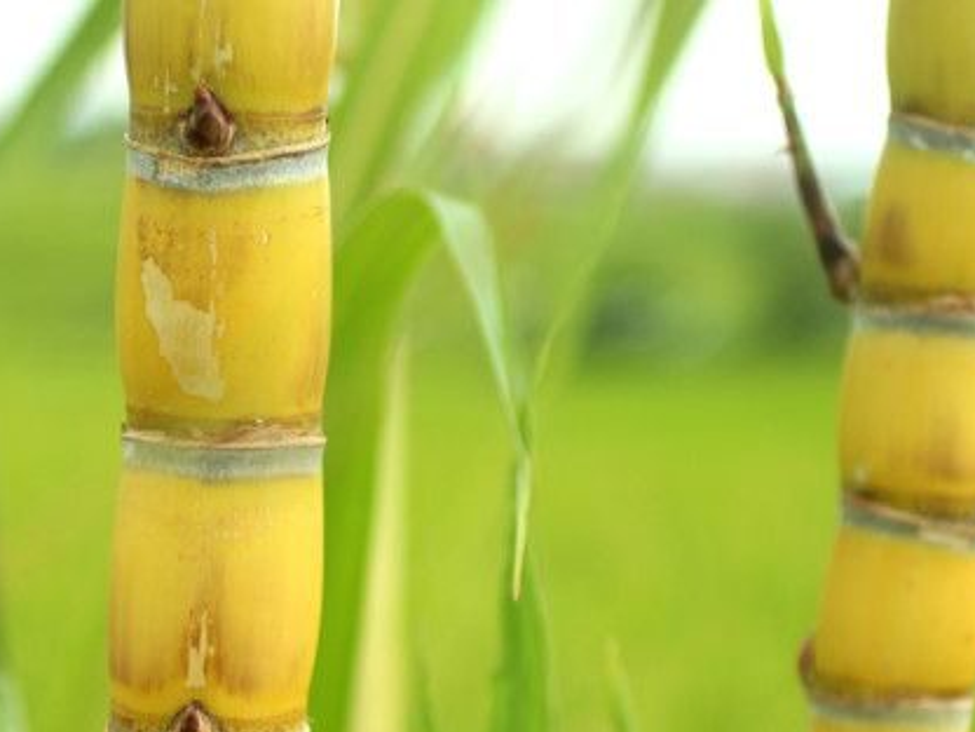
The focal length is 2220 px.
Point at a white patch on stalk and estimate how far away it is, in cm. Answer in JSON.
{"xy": [183, 334], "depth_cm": 38.0}
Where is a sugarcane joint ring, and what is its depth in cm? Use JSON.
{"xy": [228, 167], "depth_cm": 37.7}
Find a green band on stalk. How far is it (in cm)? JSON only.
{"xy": [226, 456], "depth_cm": 38.6}
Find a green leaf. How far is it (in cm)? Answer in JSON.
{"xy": [362, 430], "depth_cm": 49.1}
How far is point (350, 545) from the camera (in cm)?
50.9
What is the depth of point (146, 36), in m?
0.37
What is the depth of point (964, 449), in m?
0.44
